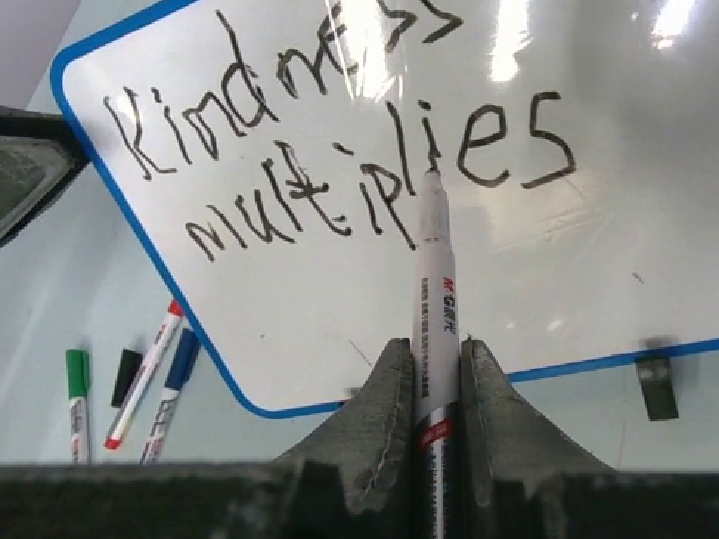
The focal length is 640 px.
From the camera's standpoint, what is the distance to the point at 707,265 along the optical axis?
0.235m

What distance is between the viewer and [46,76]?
0.714 metres

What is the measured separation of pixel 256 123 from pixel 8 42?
0.601m

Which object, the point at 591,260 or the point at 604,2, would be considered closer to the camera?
the point at 604,2

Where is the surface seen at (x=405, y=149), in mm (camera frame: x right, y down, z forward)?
(19, -49, 260)

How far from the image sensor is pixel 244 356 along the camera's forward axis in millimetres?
354

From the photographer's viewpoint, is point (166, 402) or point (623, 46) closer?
point (623, 46)

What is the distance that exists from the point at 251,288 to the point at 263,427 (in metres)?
0.108

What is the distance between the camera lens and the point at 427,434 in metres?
0.109

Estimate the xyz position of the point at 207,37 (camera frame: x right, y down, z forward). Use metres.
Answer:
(-0.061, -0.094, 0.270)

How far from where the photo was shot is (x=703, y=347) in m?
0.252

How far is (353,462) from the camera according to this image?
0.079 metres

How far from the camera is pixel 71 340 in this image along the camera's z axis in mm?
528

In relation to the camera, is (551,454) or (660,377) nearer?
(551,454)

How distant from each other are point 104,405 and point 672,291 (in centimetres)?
39.7

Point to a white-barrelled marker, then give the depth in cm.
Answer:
(431, 279), 13.9 cm

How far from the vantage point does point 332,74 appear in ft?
0.842

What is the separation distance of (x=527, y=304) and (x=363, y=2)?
140 mm
